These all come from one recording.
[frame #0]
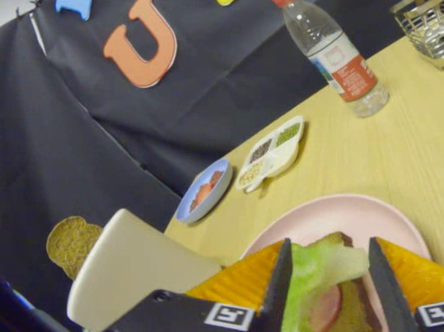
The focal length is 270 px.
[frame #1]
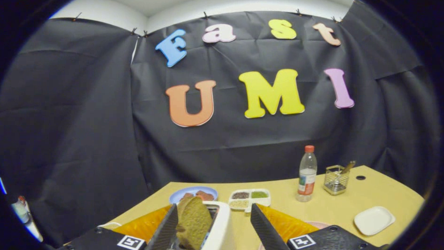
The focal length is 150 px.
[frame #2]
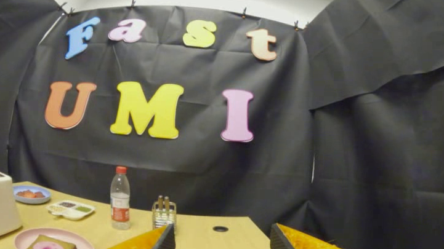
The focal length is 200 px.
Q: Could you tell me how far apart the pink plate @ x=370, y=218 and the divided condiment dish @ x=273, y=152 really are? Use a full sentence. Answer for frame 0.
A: A straight line from the pink plate @ x=370, y=218 to the divided condiment dish @ x=273, y=152 would be 29.8 cm long.
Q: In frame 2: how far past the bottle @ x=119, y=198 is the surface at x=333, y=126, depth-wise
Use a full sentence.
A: From the viewpoint, the surface at x=333, y=126 is farther than the bottle @ x=119, y=198 by approximately 39.9 cm.
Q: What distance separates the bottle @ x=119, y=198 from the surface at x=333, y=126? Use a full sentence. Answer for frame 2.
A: Between the bottle @ x=119, y=198 and the surface at x=333, y=126, the distance is 98.0 cm.
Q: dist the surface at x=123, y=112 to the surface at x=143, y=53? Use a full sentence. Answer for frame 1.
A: The estimated distance from the surface at x=143, y=53 to the surface at x=123, y=112 is 55.1 cm.
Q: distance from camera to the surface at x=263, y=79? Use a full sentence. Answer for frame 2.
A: The surface at x=263, y=79 has a depth from the camera of 108.8 cm.
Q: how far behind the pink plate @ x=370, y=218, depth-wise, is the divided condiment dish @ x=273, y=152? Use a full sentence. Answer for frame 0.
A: Behind the pink plate @ x=370, y=218, at a greater camera distance, sits the divided condiment dish @ x=273, y=152, by 28.5 cm.
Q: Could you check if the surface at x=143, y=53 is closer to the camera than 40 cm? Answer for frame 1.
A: No.
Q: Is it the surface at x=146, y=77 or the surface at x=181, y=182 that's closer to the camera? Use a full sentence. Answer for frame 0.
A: Of the surface at x=146, y=77 and the surface at x=181, y=182, nearest the camera position is the surface at x=146, y=77.
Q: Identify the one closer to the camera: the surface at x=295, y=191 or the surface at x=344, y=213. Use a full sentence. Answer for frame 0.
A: Looking at the surface at x=295, y=191 and the surface at x=344, y=213, the camera sits closer to the surface at x=344, y=213.
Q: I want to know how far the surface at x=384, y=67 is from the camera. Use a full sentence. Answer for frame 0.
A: The estimated depth of the surface at x=384, y=67 from the camera is 38.1 cm.
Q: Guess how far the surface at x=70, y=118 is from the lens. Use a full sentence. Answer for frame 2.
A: Relative to the camera, the surface at x=70, y=118 sits at a depth of 83.9 cm.
